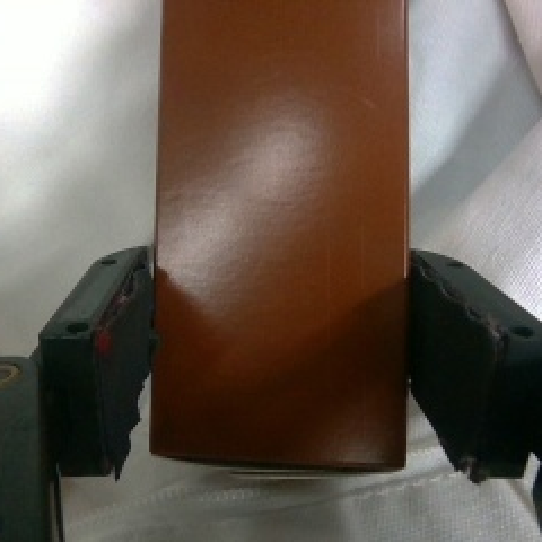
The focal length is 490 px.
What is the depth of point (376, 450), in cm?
8.5
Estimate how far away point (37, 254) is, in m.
0.162
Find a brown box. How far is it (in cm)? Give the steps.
Position in the image: (285, 168)
Edge pixels: (156, 232), (405, 235)
Size in the image = sqrt((405 - 156)**2 + (235 - 232)**2) = 249 px
Physical size ~ 4.5 cm
Depth = focal length * physical size / size in the image = 490 * 4.5 / 249 = 8.9 cm
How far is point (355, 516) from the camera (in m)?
0.128
